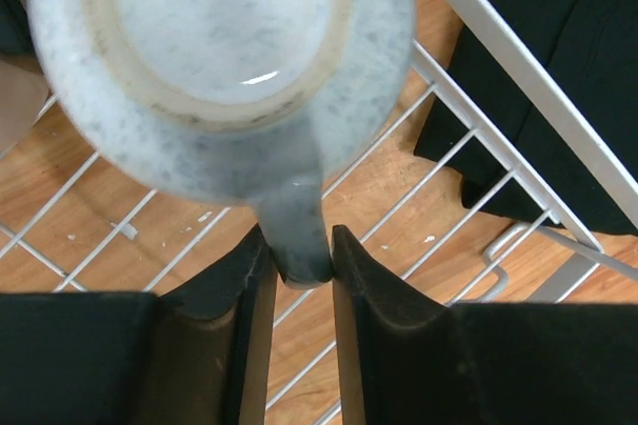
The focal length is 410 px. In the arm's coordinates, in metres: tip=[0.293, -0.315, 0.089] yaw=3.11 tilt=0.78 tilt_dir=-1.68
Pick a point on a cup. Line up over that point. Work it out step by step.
Cup: pixel (227, 59)
Going straight down, the gripper lands at: (305, 230)
Offset right in the picture ≈ -0.022 m
Offset up in the picture ≈ 0.048 m
Picture right, in the arm's axes = (cos(yaw), sin(yaw)) = (cos(3.11), sin(3.11)) = (-1.000, 0.032)
Picture up, in the arm's axes = (-sin(yaw), cos(yaw)) = (-0.032, -1.000)
Move = offset right × picture right + offset up × picture up = -0.022 × (-1.000, 0.032) + 0.048 × (-0.032, -1.000) = (0.020, -0.049) m
New position = tip + move = (0.293, -0.315) + (0.020, -0.049) = (0.313, -0.364) m
Length of the move = √(0.020² + (-0.049)²) = 0.053 m
Lined up to begin with (within 0.02 m)? 0.053 ≥ 0.02, so no
